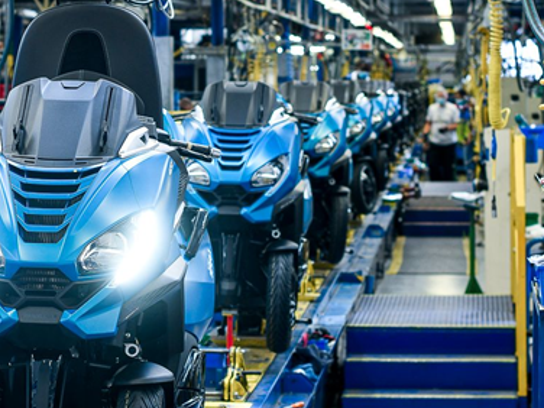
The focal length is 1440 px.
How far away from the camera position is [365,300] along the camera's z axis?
32.5 ft

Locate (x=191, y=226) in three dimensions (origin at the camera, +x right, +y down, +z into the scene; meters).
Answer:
(-0.26, 0.07, 4.73)

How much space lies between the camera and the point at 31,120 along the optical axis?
156 inches

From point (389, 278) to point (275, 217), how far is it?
273 inches

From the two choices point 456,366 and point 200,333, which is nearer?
point 200,333

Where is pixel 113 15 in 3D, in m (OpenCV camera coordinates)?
(-0.48, -0.57, 4.37)

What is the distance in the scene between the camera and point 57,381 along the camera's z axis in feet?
11.8

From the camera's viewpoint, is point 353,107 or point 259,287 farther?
point 353,107

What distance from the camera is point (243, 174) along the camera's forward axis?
7612 mm

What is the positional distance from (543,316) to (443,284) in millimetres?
8902

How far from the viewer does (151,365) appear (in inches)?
145

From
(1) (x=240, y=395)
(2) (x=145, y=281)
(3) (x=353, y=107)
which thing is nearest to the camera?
(2) (x=145, y=281)

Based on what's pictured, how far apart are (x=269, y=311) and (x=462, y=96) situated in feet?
71.9

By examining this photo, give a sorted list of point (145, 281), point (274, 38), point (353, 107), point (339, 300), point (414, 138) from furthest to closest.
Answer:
point (414, 138) > point (274, 38) > point (353, 107) > point (339, 300) > point (145, 281)

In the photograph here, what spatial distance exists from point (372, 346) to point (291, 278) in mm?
1467

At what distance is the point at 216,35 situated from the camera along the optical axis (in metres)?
19.0

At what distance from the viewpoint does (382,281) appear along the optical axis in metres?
14.2

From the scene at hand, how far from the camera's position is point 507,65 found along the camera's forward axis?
1582 centimetres

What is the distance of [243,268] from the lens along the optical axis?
7.83 metres

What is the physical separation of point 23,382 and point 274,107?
192 inches

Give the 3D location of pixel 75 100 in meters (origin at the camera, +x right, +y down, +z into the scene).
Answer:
(-0.54, -0.28, 3.92)

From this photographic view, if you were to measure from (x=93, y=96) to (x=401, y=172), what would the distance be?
15.6 metres

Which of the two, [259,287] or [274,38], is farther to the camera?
[274,38]
